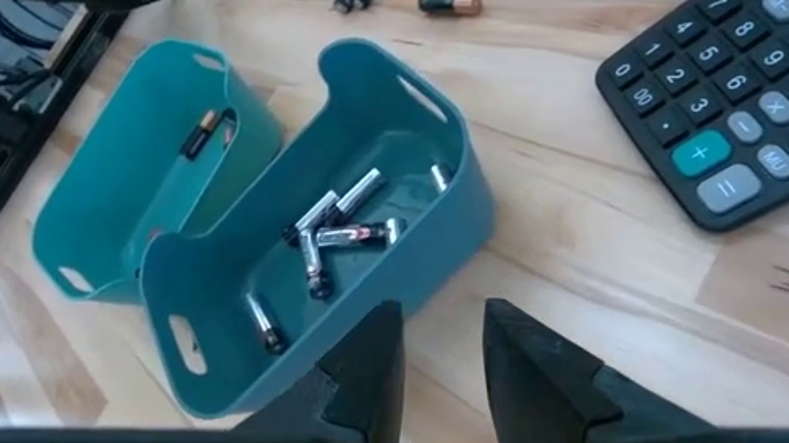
Reading across the image the way English is read, which one comes later, the black calculator or the battery @ (438, 4)?
=> the black calculator
Considering only the black calculator and the battery @ (438, 4), is the black calculator in the background or the foreground?
=> the foreground
If the black calculator had been mistakenly moved to exactly where the battery @ (438, 4) is, which way would it need to go back in the image, right or left?
=> right
If this image were projected onto a see-through screen, is the teal tray @ (136, 191) on the right or left for viewers on the projector's side?
=> left
If they were matching objects, which would take up more pixels in this wrist-camera shot, the battery @ (438, 4) or the black calculator?
=> the black calculator
